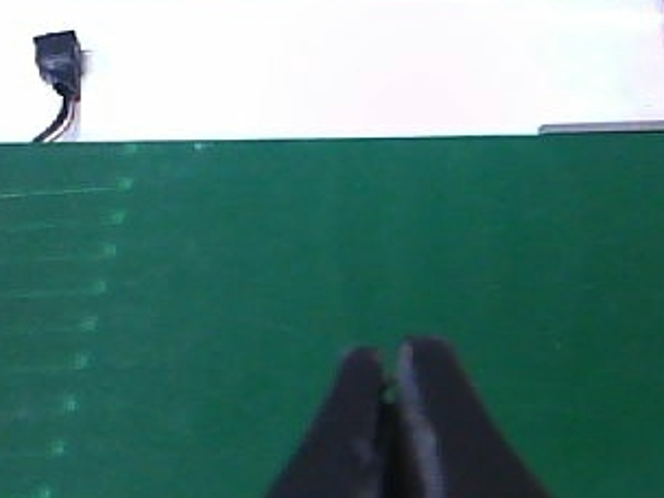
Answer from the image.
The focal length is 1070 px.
Distance of the spot at pixel (446, 125) from the lens? [inches] 19.5 inches
Distance of the spot at pixel (38, 27) from the lens? [inches] 22.2 inches
Distance of the spot at pixel (494, 18) from the lens? [inches] 21.2 inches
Distance of the spot at pixel (427, 470) from the lens? [inches] 3.5 inches
Distance of the spot at pixel (236, 416) from the lens? [inches] 13.1 inches
Distance of the spot at pixel (407, 223) from the lens? [inches] 14.6 inches
